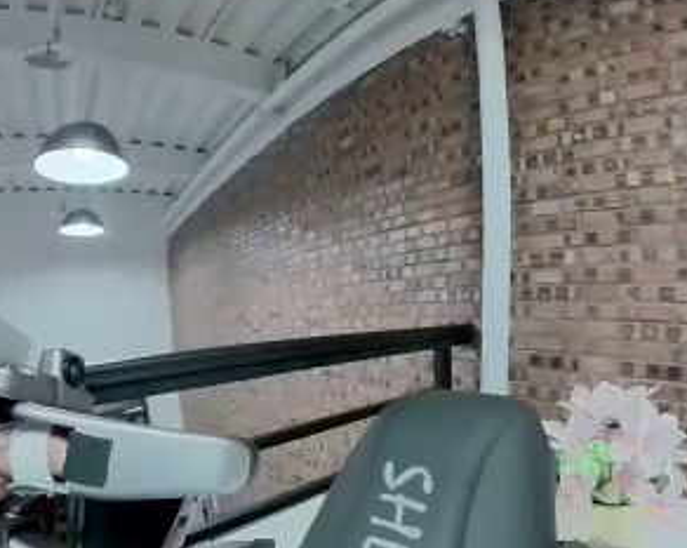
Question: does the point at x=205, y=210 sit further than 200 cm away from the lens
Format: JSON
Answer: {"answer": true}

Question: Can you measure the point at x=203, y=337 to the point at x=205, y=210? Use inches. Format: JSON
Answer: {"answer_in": 56.6}

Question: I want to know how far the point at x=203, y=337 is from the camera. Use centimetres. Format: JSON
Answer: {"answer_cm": 412.5}

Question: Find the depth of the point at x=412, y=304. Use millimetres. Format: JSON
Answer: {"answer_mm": 1578}

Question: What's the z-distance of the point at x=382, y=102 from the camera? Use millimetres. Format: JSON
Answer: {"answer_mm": 1836}

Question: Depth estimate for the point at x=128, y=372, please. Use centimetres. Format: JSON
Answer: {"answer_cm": 61.1}

